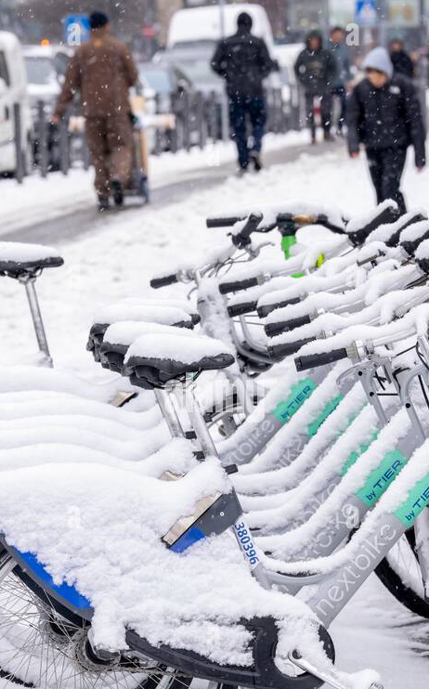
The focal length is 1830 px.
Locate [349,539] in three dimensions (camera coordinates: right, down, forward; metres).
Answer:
(0.30, 0.44, 4.10)

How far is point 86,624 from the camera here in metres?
3.97

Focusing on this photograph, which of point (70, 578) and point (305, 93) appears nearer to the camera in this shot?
point (70, 578)

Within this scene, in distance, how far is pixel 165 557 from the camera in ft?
12.6

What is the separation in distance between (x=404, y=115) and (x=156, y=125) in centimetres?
1536

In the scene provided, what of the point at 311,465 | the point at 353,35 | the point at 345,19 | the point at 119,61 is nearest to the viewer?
the point at 311,465

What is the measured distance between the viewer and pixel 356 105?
53.7 ft

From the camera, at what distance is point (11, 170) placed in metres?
24.4

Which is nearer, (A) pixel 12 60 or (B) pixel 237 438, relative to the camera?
(B) pixel 237 438

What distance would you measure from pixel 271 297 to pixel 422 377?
0.64 metres

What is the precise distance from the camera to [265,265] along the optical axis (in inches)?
212

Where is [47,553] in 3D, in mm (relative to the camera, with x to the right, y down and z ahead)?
(-343, 430, 3754)

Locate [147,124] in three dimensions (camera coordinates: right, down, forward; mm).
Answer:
(-956, -3112, 26216)

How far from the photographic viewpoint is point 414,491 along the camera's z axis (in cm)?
396

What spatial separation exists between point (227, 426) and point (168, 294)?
21.6 ft

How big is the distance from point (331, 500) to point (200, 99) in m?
27.8

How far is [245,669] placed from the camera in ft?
12.6

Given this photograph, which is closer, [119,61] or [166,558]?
[166,558]

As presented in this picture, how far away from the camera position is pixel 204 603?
3817mm

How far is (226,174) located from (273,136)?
13.3 m

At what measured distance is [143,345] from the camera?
12.4ft

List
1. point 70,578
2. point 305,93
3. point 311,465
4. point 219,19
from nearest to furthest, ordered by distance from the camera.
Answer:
point 70,578 < point 311,465 < point 305,93 < point 219,19

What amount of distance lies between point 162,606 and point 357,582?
18.7 inches
